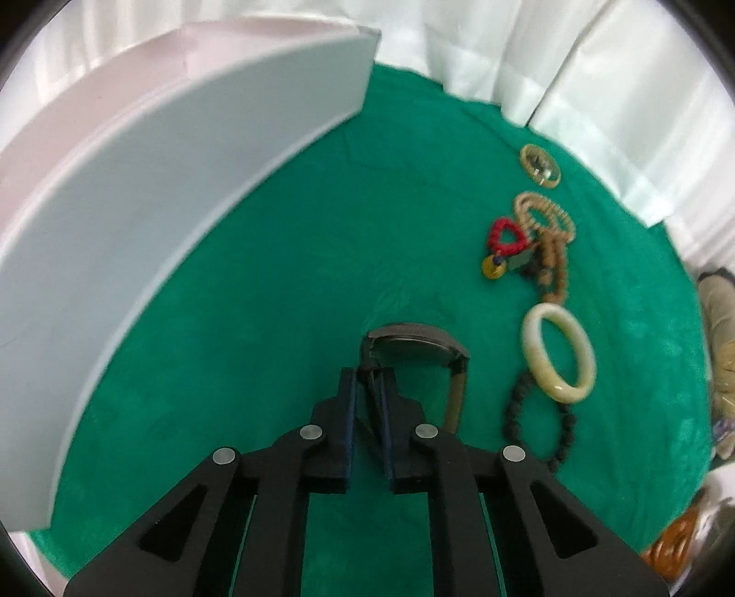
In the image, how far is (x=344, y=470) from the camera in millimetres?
67

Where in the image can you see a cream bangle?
[558, 354]

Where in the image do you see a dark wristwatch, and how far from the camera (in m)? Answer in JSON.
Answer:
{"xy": [415, 349], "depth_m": 0.118}

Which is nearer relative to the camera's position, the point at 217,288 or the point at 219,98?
the point at 219,98

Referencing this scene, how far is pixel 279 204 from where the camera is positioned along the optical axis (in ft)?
0.580

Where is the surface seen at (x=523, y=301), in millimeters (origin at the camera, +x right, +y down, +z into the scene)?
(118, 0, 187)

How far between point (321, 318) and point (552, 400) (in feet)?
0.536

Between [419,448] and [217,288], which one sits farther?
[217,288]

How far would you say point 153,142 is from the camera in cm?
8.1

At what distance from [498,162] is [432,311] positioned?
0.758 ft

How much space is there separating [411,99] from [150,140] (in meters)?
0.337

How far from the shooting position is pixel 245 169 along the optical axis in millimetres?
160

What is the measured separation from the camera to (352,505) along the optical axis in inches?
4.18

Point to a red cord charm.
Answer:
(505,239)

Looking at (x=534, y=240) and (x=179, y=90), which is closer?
(x=179, y=90)

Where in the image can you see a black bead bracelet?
(537, 427)

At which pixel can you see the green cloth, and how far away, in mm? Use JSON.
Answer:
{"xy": [275, 299], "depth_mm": 147}

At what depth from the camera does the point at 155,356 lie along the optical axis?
0.116 m

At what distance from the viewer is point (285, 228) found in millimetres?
169

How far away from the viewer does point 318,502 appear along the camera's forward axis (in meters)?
0.104

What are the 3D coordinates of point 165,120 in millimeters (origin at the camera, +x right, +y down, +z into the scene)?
(-85, -77, 80)

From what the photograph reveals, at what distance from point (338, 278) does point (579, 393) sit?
181 millimetres
